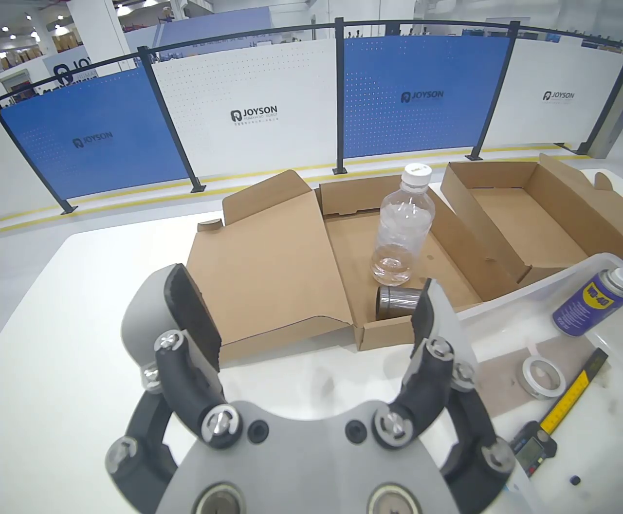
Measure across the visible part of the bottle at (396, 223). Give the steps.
Real size ≈ 6.1 cm
Endpoints: (379, 220), (429, 229)
Size in pixels = √((429 - 379)² + (229 - 220)²) = 51 px
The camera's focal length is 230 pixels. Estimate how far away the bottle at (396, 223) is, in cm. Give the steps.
Depth = focal length · real size / size in pixels = 230 · 6.1 / 51 = 27.5 cm
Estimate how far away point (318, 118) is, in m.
2.00
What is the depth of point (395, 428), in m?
0.06
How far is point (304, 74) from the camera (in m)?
1.76
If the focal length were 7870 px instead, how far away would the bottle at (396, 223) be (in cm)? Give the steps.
Depth = focal length · real size / size in pixels = 7870 · 6.1 / 51 = 941.3 cm
